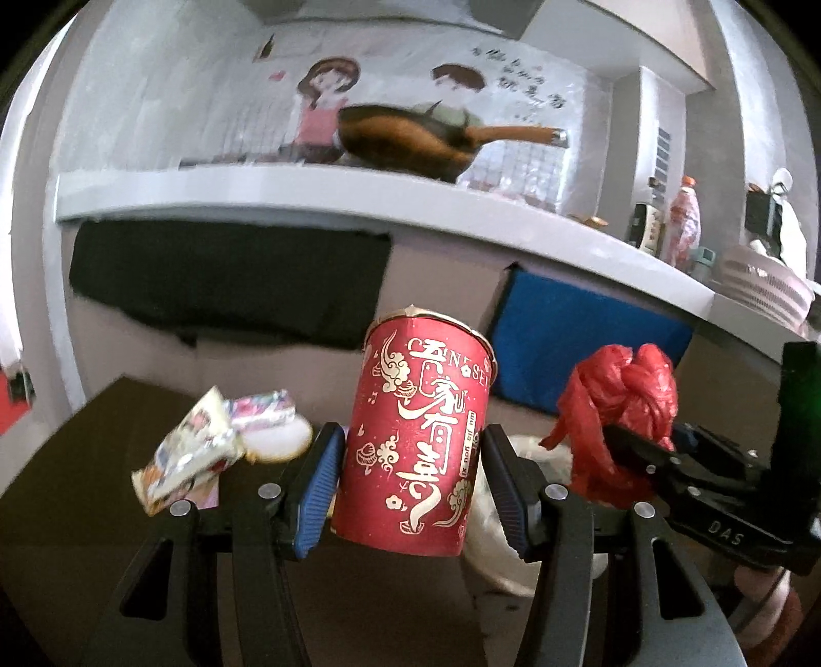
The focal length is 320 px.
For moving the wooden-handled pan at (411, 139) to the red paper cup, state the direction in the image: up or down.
down
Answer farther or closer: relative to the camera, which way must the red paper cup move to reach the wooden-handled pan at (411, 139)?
farther
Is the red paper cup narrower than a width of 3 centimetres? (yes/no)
No
